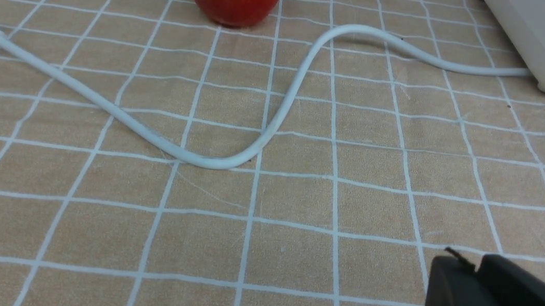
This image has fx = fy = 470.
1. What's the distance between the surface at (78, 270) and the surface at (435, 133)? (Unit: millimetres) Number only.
245
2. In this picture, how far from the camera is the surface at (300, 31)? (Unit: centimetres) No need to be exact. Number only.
40
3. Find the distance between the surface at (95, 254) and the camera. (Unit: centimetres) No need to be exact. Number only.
21
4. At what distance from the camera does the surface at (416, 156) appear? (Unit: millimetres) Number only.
307
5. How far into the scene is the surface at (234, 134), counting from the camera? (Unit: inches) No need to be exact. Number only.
11
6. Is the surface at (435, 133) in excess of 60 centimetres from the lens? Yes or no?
no
